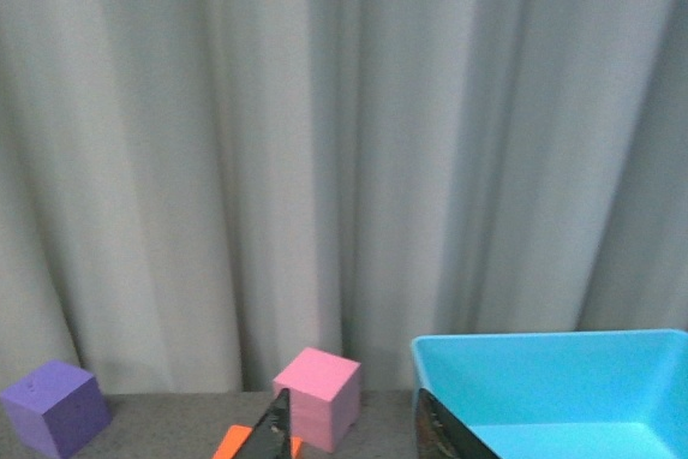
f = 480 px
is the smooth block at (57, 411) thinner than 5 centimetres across No.
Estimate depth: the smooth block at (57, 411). About 42 centimetres.
